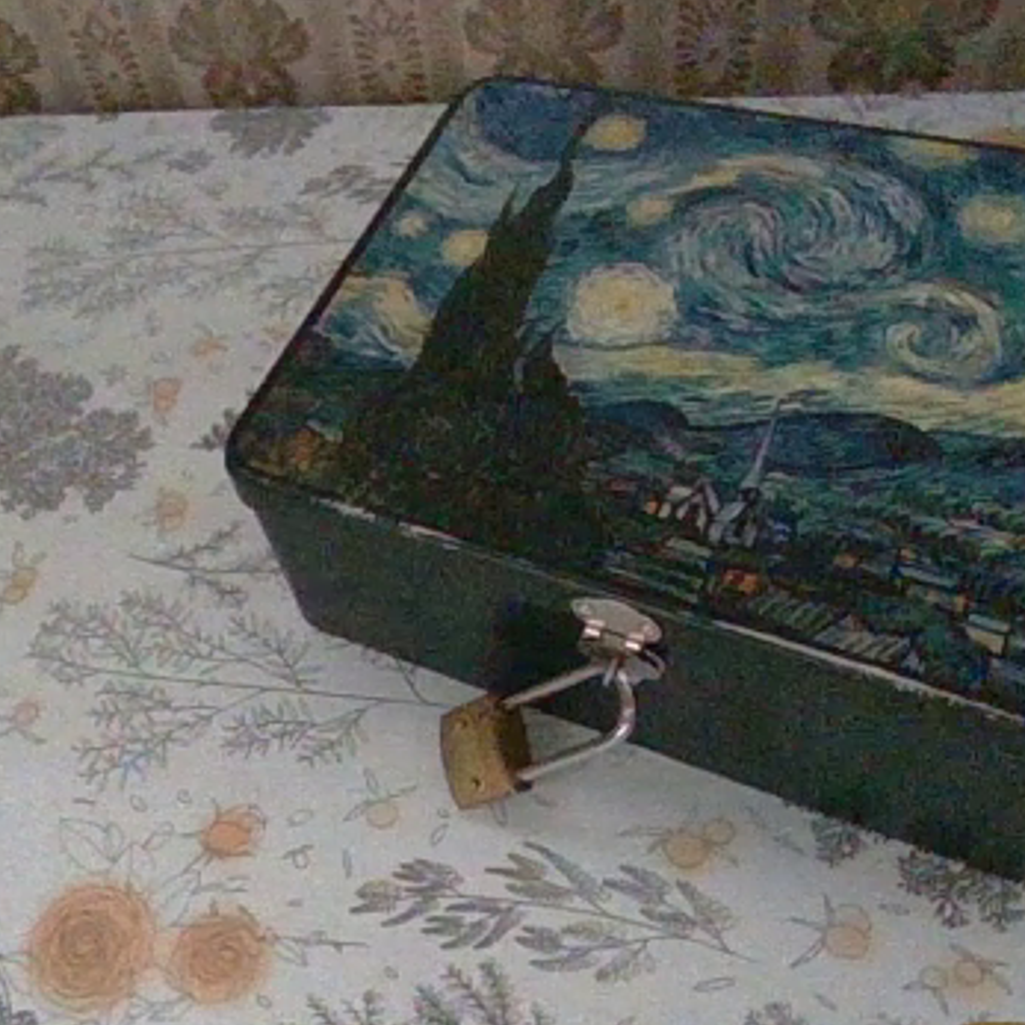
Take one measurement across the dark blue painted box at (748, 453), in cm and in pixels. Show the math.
True size ≈ 19.1 cm
Endpoints: (678, 754), (825, 124)
Apparent size = √((825 − 678)² + (754 − 124)²) = 647 px
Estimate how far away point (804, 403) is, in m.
0.293
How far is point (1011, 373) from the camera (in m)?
0.285
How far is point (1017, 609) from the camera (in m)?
0.255
